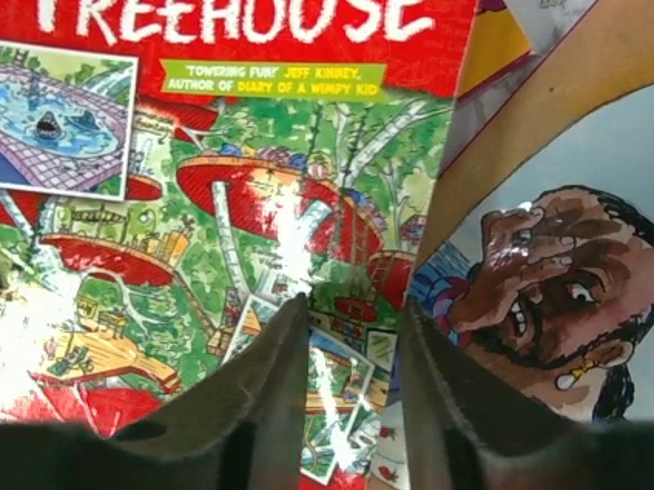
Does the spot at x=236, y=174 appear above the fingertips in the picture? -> Yes.
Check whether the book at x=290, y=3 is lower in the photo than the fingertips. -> No.
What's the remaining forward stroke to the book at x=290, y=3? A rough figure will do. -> Something like 5 cm.
